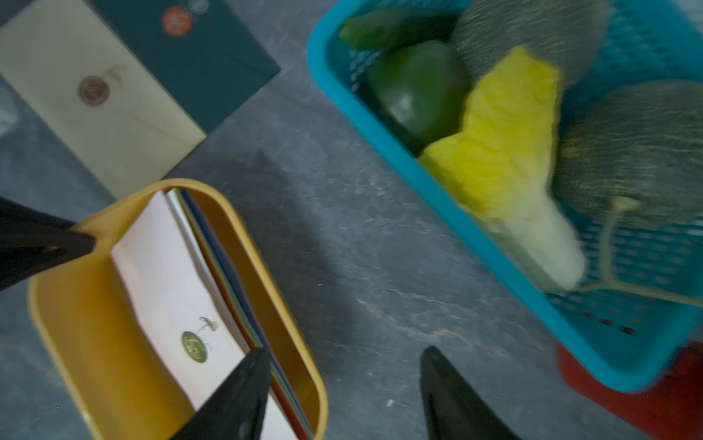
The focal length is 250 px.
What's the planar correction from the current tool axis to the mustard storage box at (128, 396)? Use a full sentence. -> Aiming the tool tip at the mustard storage box at (128, 396) without moving forward requires 181 millimetres left and 126 millimetres down.
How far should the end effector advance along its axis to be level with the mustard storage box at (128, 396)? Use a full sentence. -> The gripper's remaining advance to be level with the mustard storage box at (128, 396) is 57 millimetres.
